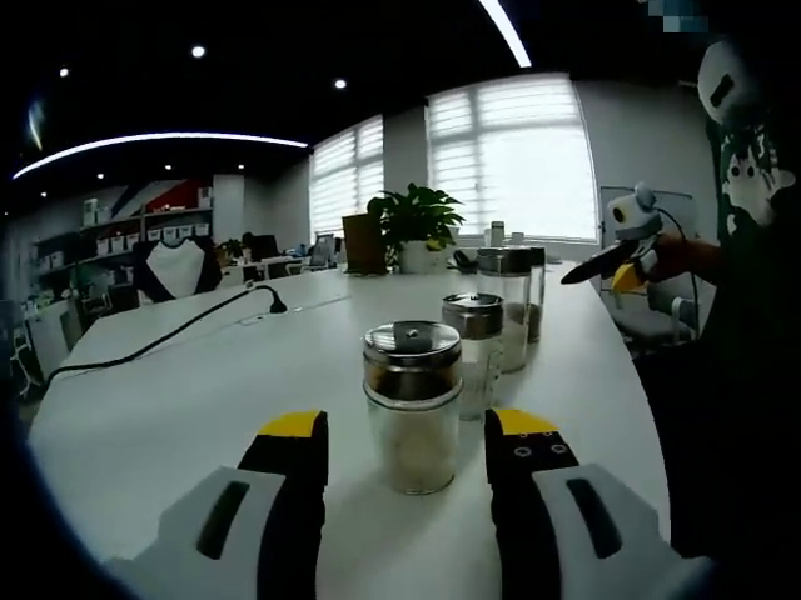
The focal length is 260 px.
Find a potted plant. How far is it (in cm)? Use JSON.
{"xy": [416, 219], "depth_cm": 100.2}
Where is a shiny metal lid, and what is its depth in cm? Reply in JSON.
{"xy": [473, 315], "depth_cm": 16.0}
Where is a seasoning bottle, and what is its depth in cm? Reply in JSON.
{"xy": [413, 380], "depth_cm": 9.5}
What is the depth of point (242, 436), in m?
0.145
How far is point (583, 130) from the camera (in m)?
1.647
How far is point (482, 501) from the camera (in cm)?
10.3
